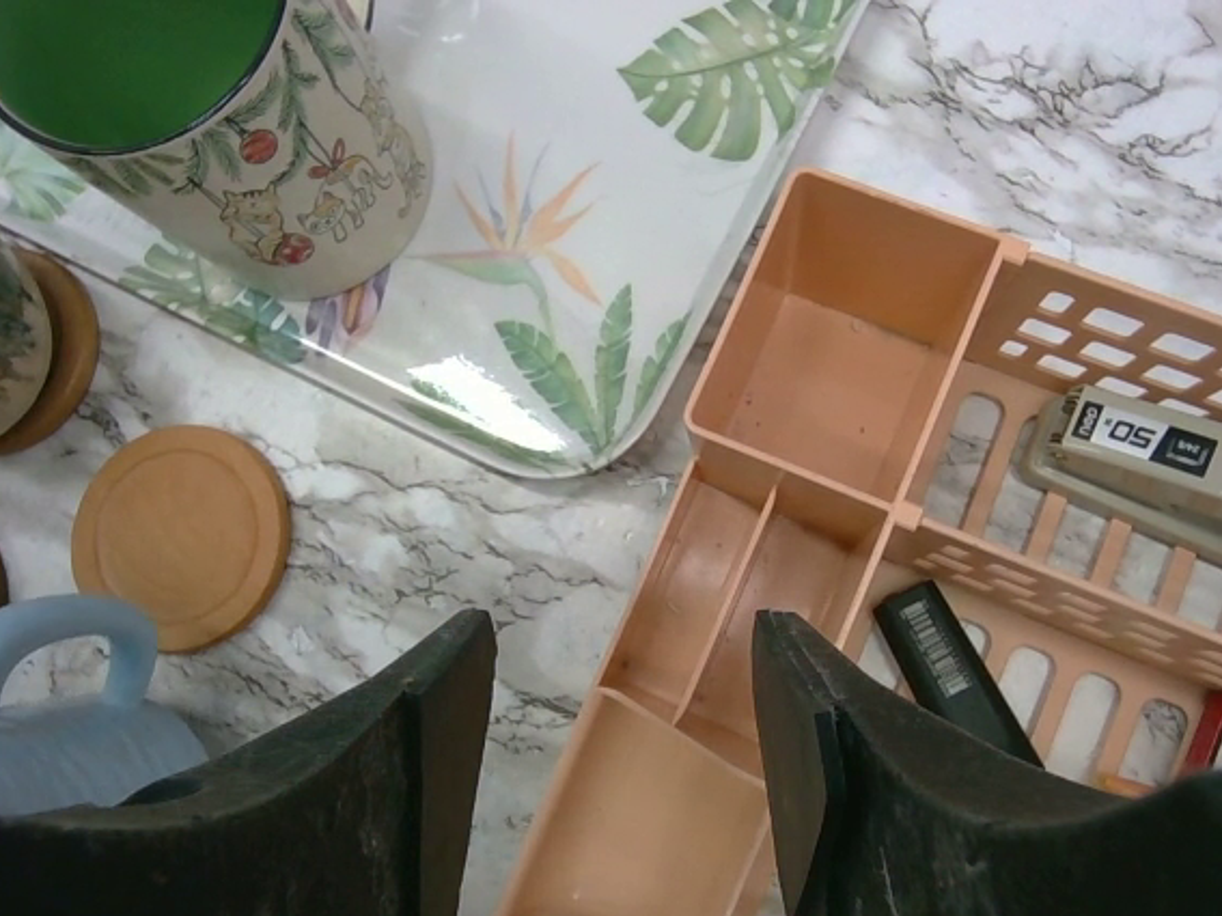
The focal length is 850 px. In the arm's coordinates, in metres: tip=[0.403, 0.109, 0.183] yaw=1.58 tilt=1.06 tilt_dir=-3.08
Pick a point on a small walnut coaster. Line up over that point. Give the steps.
Small walnut coaster: pixel (179, 529)
Spot straight below the gripper: (680, 650)
Error right in the image ~ -0.197 m
Error up in the image ~ 0.050 m
Image right, in the arm's axes = (cos(yaw), sin(yaw)) = (cos(1.58), sin(1.58)) = (-0.009, 1.000)
Image up, in the arm's axes = (-sin(yaw), cos(yaw)) = (-1.000, -0.009)
Move = error right * image right + error up * image up = -0.197 * (-0.009, 1.000) + 0.050 * (-1.000, -0.009) = (-0.048, -0.197) m
New position = tip + move = (0.403, 0.109) + (-0.048, -0.197) = (0.355, -0.088) m
Distance to move = sqrt((-0.048)**2 + (-0.197)**2) = 0.203 m
Lined up to begin with (within 0.02 m)? 0.203 >= 0.02, so no
